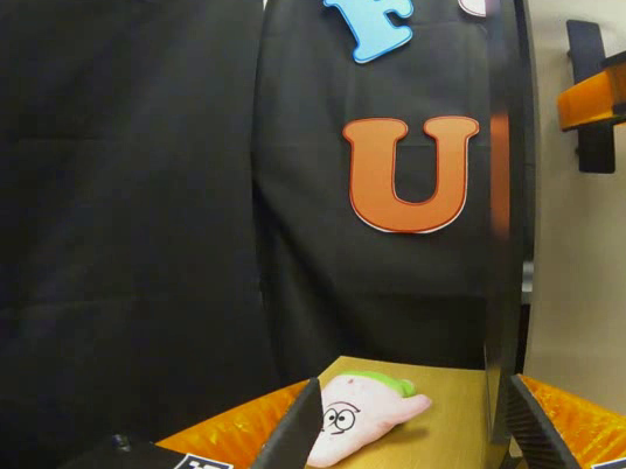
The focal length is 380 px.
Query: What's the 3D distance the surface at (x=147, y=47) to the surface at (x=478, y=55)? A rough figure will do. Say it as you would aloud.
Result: Seventy-four centimetres
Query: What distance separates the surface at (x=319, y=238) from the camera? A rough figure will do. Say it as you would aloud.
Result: Eighty-five centimetres
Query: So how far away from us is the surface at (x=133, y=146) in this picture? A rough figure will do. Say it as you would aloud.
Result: Sixty-nine centimetres
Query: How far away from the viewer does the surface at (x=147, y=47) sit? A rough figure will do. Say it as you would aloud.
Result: Sixty-six centimetres
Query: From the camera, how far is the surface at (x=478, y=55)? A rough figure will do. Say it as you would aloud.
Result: Sixty-nine centimetres
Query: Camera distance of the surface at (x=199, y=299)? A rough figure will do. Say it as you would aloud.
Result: Eighty-one centimetres
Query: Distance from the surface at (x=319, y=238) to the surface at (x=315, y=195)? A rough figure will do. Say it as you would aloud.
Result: Eleven centimetres
